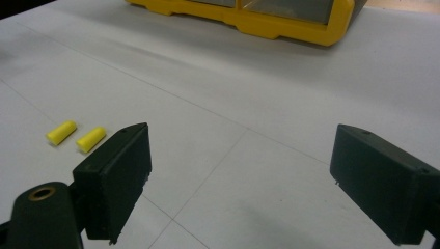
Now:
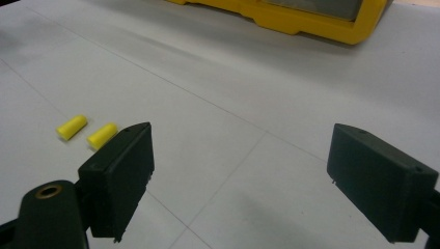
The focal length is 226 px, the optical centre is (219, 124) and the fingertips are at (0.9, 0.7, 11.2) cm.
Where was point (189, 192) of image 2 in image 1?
[181, 191]
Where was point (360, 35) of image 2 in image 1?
[334, 37]
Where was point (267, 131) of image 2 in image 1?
[256, 131]
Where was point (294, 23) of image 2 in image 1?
[273, 28]
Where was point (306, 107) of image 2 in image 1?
[288, 105]
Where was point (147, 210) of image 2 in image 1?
[140, 210]
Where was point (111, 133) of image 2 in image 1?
[100, 137]
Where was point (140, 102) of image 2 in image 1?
[129, 107]
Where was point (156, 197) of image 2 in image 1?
[148, 198]
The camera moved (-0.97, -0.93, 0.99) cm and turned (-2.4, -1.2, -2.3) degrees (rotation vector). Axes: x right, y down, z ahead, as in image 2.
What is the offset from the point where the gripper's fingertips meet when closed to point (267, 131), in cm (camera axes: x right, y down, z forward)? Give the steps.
In image 1: (256, 131)
Lens distortion: small
With the camera's turn undone = (256, 131) rotated by (2.4, 1.2, 2.3) degrees = (261, 123)
Parallax in y = 123 − 131 = -8 px, too small to triangulate
Depth ≈ 18.7 cm
Right of the camera = (x − centre x) × depth ÷ focal length = (267 − 219) × 18.7 ÷ 226 = 4.0 cm
Down from the camera = (y − centre y) × depth ÷ focal length = (131 − 124) × 18.7 ÷ 226 = 0.6 cm
From the fingertips = (right, down, depth) − fingertips = (4.0, 0.6, 18.7) − (0.9, 0.7, 11.2) = (3.1, -0.1, 7.5) cm
Is that point where the fingertips would close? no
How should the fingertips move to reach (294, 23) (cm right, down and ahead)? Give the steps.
In image 1: (273, 28)
Lens distortion: small
With the camera's turn undone = (273, 28) rotated by (2.4, 1.2, 2.3) degrees = (283, 18)
Parallax in x = 283 − 294 = -11 px
Pixels from centre = 283 − 219 = 64 px
Depth = (focal length × move right − pixels from centre × move ahead) ÷ parallax = (226 × (-0.97) − 64 × 0.99) ÷ (-11) = (-219.22 − 63.36) ÷ (-11) = -282.58 ÷ (-11) = 25.7 cm
Right of the camera = (x − centre x) × depth ÷ focal length = (294 − 219) × 25.7 ÷ 226 = 8.5 cm
Down from the camera = (y − centre y) × depth ÷ focal length = (23 − 124) × 25.7 ÷ 226 = -11.5 cm
From the fingertips = (right, down, depth) − fingertips = (8.5, -11.5, 25.7) − (0.9, 0.7, 11.2) = (7.6, -12.2, 14.5) cm
Is that point where the fingertips would close? no
